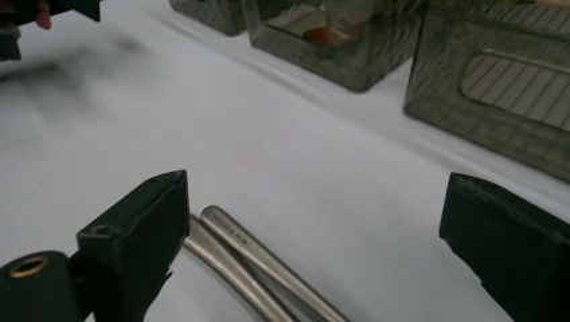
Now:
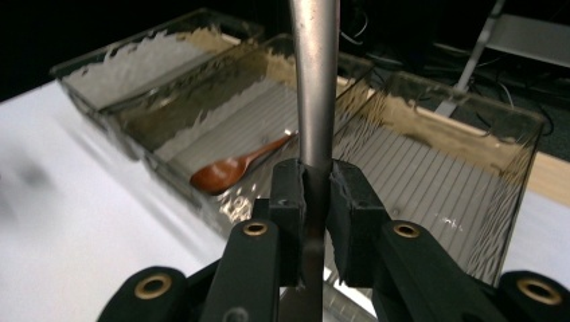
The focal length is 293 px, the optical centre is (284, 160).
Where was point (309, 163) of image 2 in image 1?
moved
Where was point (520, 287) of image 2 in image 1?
on the gripper
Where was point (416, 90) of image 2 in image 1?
out of view
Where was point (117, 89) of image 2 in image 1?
out of view
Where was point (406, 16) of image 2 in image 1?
out of view
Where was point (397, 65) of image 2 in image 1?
hidden
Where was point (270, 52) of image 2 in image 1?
out of view
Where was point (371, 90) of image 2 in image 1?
out of view
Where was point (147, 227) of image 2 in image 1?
[254, 81]
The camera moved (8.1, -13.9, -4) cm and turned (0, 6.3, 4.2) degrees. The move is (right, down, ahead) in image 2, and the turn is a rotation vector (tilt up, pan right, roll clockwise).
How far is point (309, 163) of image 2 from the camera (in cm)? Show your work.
Match in image 1: it moved, so can't triangulate
Depth ≈ 9.0 cm
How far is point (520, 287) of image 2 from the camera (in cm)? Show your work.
Match in image 1: it moves with the camera, so can't triangulate
Depth ≈ 5.5 cm
